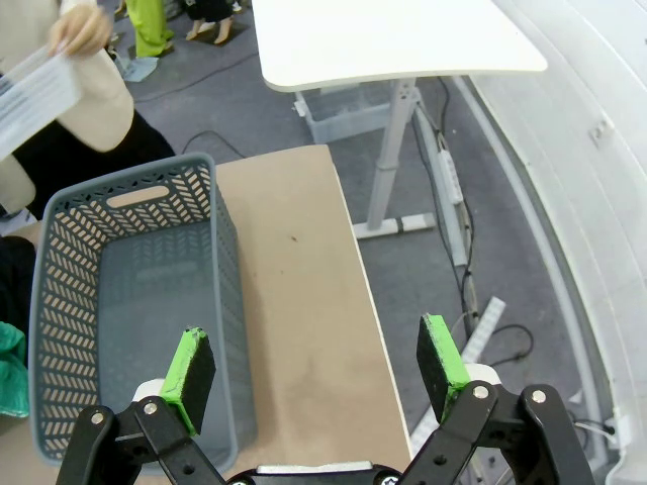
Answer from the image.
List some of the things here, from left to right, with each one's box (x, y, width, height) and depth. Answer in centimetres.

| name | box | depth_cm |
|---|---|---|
| gray plastic basket | [29, 154, 227, 317] | 45.1 |
| green cloth | [126, 0, 48, 58] | 172.7 |
| white table | [254, 0, 293, 238] | 62.4 |
| gray plastic bin | [294, 82, 97, 62] | 167.1 |
| white power strip | [409, 297, 97, 158] | 126.3 |
| white power strip | [438, 150, 26, 55] | 149.1 |

